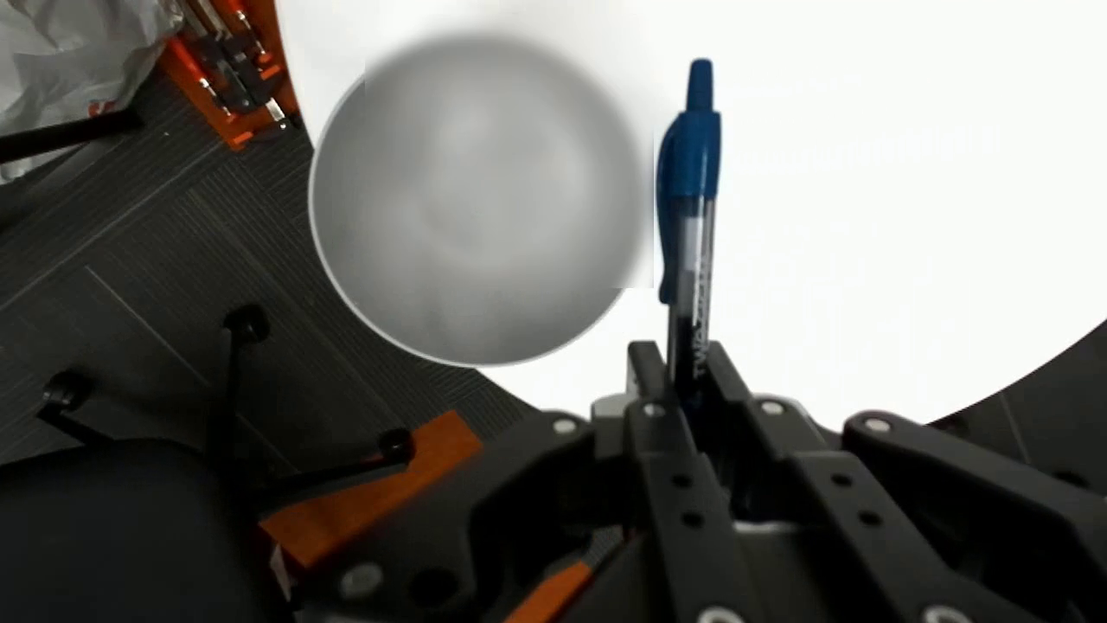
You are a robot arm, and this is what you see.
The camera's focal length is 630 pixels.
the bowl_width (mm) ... 172
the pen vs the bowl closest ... pen
